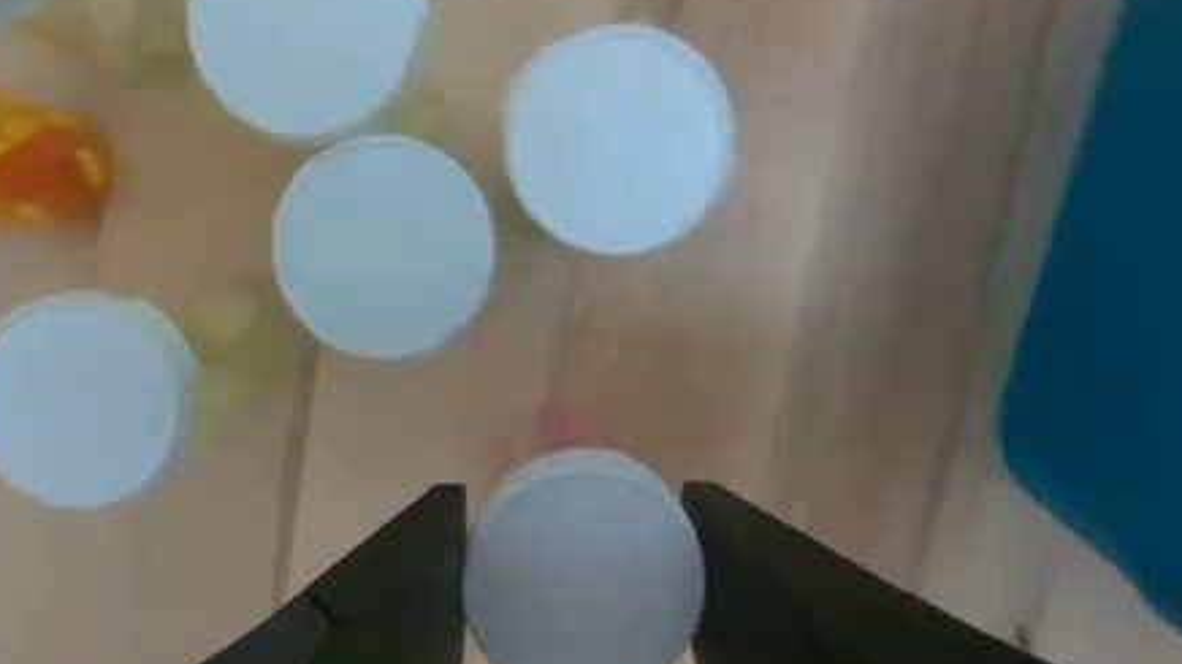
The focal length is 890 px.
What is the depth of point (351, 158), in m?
0.102
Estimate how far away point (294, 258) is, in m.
0.103
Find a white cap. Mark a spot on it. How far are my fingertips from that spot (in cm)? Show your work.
Where the fingertips would meet: pixel (581, 516), depth ~ 10.9 cm
White cap: pixel (616, 101), depth ~ 10.1 cm
Ahead = object depth - fingertip depth = 10.1 - 10.9 = -0.8 cm
Right of the fingertips ~ 0.3 cm
Down from the fingertips ~ -4.9 cm
Straight-line distance = sqrt(ahead**2 + right**2 + down**2) = sqrt((-0.8)**2 + 0.3**2 + (-4.9)**2) = 5.0 cm
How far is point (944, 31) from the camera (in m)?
0.159
